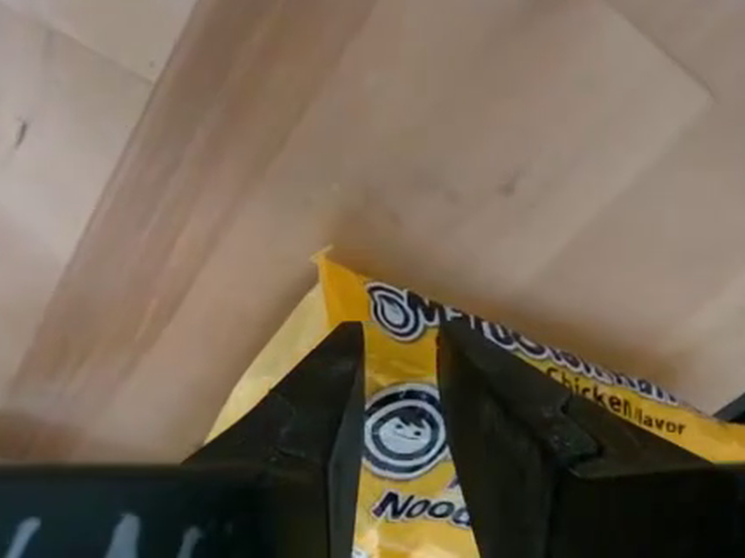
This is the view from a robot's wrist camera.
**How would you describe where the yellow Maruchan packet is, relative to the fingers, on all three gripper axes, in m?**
0.004 metres to the right, 0.046 metres down and 0.004 metres forward, gripper frame.

